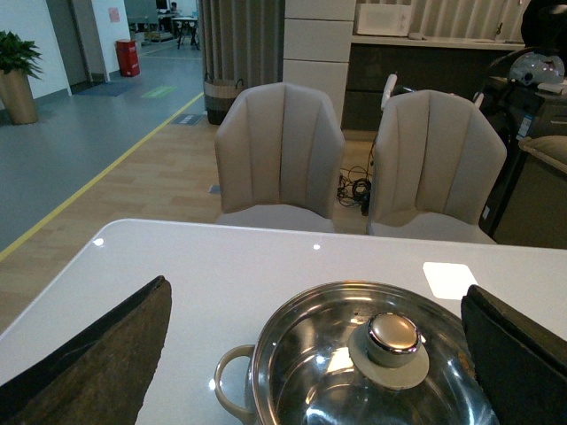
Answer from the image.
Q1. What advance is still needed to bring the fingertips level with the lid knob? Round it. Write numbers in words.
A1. Five inches.

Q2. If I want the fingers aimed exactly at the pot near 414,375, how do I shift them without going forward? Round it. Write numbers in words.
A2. Right by four inches / down by eight inches.

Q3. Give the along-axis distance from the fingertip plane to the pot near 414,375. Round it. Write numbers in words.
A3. Four inches.

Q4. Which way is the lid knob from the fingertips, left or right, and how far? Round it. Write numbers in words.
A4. Right by three inches.

